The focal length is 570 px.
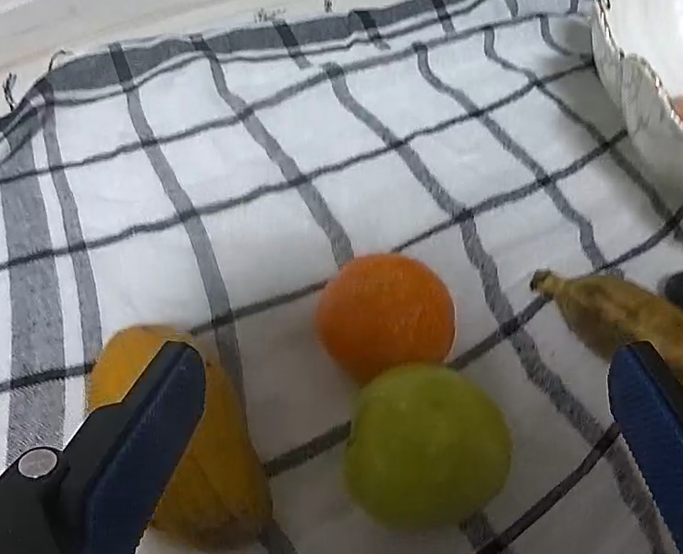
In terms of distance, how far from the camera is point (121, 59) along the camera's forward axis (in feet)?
1.024

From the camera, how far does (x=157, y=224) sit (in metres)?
0.242

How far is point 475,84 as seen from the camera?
0.307m

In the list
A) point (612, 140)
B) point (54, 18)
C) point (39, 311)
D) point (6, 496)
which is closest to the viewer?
point (6, 496)

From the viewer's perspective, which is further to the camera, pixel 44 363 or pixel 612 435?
pixel 44 363

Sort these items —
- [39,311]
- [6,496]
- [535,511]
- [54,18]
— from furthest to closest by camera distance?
[54,18], [39,311], [535,511], [6,496]

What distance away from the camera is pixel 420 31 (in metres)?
0.338

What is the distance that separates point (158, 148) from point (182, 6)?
0.522 ft

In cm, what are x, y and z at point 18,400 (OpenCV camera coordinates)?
(-12.3, 5.0, 18.8)

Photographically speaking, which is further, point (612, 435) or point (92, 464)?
point (612, 435)

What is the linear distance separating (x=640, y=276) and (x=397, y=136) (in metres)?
0.136

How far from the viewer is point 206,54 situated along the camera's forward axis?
31.5 centimetres

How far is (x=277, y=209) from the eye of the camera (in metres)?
0.247

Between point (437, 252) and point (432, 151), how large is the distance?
0.215 feet

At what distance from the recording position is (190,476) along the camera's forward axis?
14.7cm

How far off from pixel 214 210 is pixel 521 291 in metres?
0.135

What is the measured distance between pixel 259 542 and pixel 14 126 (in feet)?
0.816

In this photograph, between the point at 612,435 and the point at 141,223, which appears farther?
the point at 141,223

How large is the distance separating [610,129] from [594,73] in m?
0.059

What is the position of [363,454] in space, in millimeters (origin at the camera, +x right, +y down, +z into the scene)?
(5, 45, 140)

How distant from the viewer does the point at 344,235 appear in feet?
0.778

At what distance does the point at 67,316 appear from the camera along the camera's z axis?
21.2 centimetres

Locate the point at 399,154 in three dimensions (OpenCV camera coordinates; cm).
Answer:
(2.8, -5.9, 27.0)
